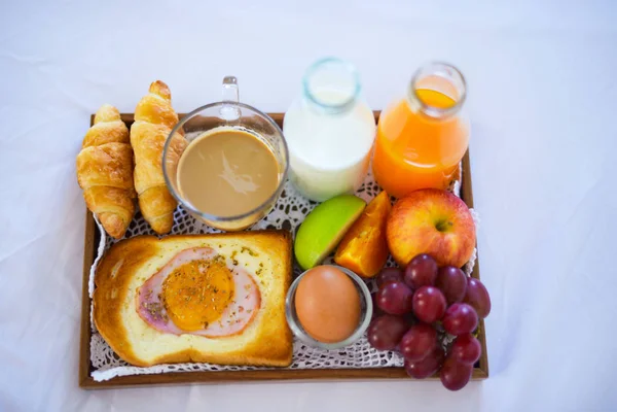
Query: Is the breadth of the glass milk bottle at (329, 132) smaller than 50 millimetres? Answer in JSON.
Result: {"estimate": false}
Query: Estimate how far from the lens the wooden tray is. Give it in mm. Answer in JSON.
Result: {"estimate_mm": 563}
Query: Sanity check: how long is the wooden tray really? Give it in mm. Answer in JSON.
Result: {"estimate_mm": 284}
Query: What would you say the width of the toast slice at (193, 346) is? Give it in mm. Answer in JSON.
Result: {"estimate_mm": 91}
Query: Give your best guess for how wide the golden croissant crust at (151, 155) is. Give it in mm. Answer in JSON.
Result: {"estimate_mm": 35}
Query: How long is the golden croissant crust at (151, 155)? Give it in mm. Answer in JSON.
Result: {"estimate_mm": 110}
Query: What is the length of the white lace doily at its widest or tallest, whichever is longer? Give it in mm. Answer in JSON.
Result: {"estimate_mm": 280}
